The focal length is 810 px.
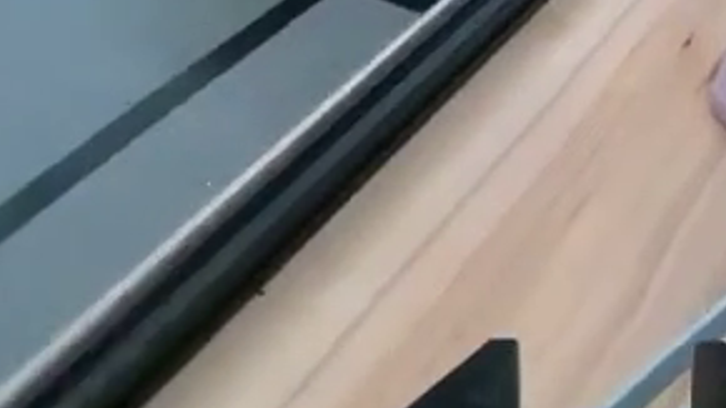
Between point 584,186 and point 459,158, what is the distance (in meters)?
0.047

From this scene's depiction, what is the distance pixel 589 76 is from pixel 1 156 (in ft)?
5.082

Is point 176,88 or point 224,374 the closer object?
point 224,374

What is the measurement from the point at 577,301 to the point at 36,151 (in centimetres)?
157.9

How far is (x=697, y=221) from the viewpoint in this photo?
26.0 centimetres

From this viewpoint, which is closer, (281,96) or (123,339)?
(123,339)

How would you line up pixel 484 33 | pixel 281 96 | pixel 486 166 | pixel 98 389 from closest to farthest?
1. pixel 98 389
2. pixel 486 166
3. pixel 484 33
4. pixel 281 96

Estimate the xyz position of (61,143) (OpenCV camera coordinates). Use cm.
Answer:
(-55.1, -11.0, 168.3)

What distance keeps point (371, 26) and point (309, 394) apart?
164.0 cm

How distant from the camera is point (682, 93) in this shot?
302 millimetres

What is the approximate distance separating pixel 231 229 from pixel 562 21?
0.168 m

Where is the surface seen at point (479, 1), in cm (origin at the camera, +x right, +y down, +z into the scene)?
(4.9, -8.3, 33.5)

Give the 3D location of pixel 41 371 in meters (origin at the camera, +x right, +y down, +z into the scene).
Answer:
(-0.084, 0.045, 0.237)

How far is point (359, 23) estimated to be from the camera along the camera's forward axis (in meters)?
1.831

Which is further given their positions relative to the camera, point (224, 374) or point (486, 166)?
point (486, 166)

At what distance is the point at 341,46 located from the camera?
70.21 inches

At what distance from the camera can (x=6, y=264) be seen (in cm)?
149.3

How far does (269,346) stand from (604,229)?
0.114 meters

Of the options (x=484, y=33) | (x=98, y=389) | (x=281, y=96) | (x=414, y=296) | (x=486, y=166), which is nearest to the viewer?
(x=98, y=389)

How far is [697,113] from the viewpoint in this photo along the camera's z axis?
0.966ft

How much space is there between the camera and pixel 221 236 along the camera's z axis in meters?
0.265

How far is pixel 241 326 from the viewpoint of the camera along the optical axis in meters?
0.260

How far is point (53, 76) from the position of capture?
1823 mm
